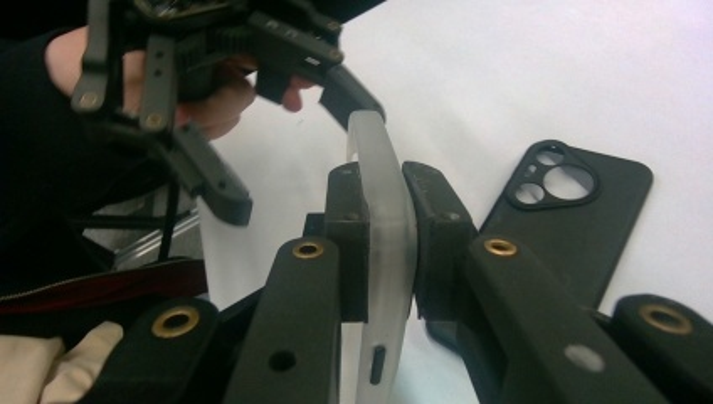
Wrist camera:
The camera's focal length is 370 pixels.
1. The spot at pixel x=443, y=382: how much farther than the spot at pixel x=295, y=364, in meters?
0.154 m, approximately.
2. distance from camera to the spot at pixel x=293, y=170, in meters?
The depth is 0.349 m.
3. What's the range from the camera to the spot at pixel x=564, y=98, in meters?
I'd estimate 0.297 m.
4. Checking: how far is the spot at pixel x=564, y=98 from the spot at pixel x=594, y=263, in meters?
I get 0.155 m.
